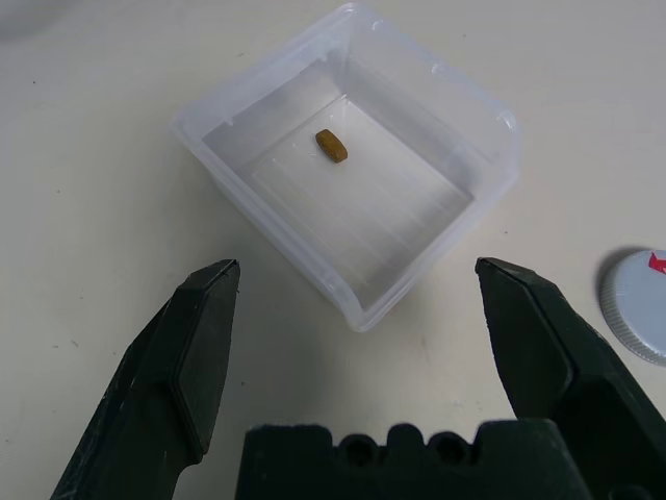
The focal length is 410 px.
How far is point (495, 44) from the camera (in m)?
0.243
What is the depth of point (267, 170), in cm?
20.5
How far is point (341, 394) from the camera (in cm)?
16.0
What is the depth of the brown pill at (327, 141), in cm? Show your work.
True size ≈ 2.0 cm
Endpoints: (318, 132), (345, 159)
Apparent size = √((345 − 318)² + (159 − 132)²) = 38 px
Distance from the camera = focal length × true size ÷ apparent size = 410 × 2.0 ÷ 38 = 21.6 cm
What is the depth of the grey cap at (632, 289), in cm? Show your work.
True size ≈ 4.3 cm
Endpoints: (632, 254), (632, 351)
Apparent size = 351 − 254 = 97 px
Distance from the camera = focal length × true size ÷ apparent size = 410 × 4.3 ÷ 97 = 18.2 cm
